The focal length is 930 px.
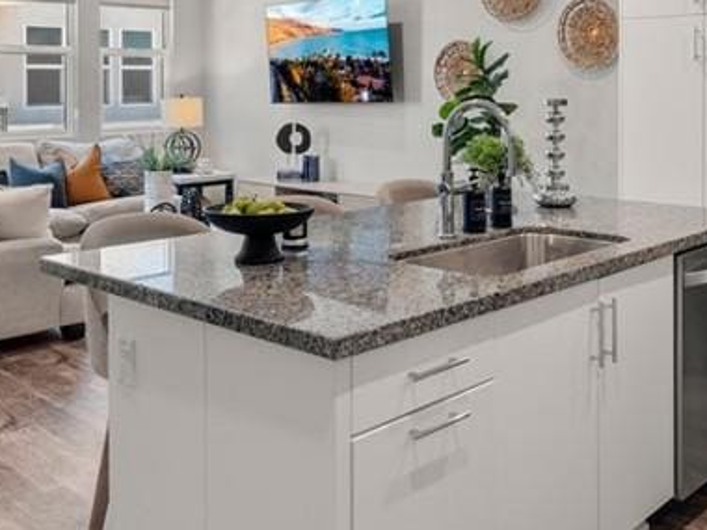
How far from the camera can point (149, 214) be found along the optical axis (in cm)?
310

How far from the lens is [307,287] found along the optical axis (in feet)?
6.89

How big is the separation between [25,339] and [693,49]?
3776mm

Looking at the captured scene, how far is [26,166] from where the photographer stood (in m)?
6.71

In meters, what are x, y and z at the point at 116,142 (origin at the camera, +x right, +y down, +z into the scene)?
(-1.88, -1.01, 7.54)

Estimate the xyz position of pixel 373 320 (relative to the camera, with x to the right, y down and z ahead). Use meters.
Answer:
(0.04, 0.10, 1.79)

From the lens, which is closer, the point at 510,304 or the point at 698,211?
the point at 510,304

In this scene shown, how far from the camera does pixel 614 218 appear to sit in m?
3.08

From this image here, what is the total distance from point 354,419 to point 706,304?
1542 millimetres

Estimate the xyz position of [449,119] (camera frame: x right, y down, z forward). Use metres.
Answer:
(0.30, -0.45, 2.82)

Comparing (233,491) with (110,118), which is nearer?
(233,491)

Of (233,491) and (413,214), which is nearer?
(233,491)

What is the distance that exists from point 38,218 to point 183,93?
338 centimetres

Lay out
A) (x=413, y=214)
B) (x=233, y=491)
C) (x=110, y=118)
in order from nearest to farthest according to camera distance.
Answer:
1. (x=233, y=491)
2. (x=413, y=214)
3. (x=110, y=118)

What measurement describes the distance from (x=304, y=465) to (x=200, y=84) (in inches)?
273

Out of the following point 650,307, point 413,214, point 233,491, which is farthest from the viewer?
point 413,214

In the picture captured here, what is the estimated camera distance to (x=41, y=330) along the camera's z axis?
5.13 meters

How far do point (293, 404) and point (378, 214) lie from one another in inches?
58.2

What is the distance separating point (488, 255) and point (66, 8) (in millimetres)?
5704

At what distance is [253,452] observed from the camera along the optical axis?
194cm

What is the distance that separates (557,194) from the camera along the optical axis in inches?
130

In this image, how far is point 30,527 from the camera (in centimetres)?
308

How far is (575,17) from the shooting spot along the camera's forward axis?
538 centimetres
